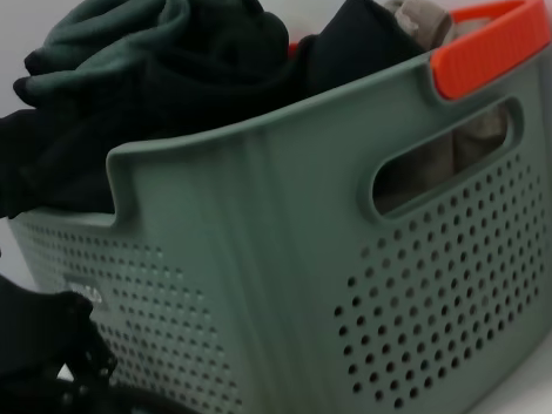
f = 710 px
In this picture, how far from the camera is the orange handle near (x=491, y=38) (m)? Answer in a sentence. Judging by eye, the orange handle near (x=491, y=38) is 0.364 m from the camera.
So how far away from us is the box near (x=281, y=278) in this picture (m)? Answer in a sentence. The box near (x=281, y=278) sits 0.322 m from the camera.
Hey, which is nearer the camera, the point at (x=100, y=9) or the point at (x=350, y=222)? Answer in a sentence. In the depth comparison of the point at (x=100, y=9) and the point at (x=350, y=222), the closer one is the point at (x=350, y=222).
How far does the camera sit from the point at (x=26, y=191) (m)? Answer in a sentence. Seen from the camera, the point at (x=26, y=191) lies at a depth of 0.447 m.
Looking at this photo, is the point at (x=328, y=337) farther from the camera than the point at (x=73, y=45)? No.
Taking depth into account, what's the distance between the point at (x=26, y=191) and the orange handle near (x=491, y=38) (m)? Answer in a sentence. The orange handle near (x=491, y=38) lies at a distance from the point at (x=26, y=191) of about 0.288 m.
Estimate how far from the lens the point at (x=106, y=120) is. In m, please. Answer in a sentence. The estimated depth of the point at (x=106, y=120) from the camera is 0.449 m.
